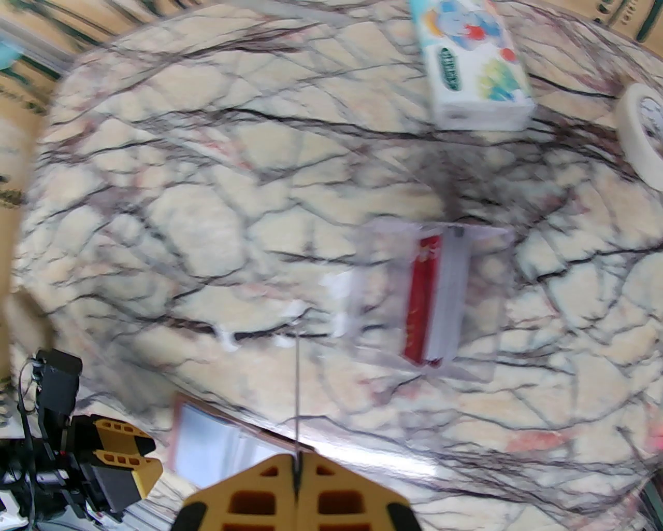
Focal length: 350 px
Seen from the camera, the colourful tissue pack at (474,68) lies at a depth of 21.3 cm.
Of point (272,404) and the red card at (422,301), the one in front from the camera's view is the red card at (422,301).
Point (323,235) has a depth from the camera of 30.2 cm.
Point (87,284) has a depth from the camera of 39.3 cm.
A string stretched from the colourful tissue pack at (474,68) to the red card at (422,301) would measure 19.0 cm.
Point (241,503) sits 6.7 cm from the camera.
